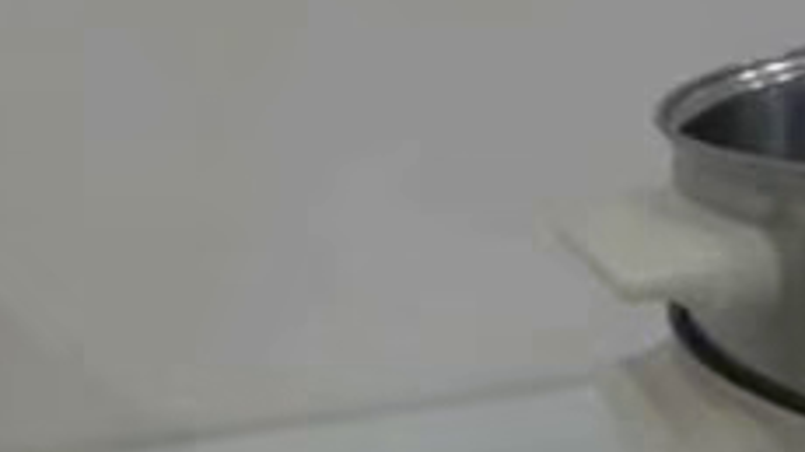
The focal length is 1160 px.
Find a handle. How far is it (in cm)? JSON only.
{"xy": [663, 250], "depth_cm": 35.3}
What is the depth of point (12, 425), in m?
0.75
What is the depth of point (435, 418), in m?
0.71
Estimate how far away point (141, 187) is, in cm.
71.2
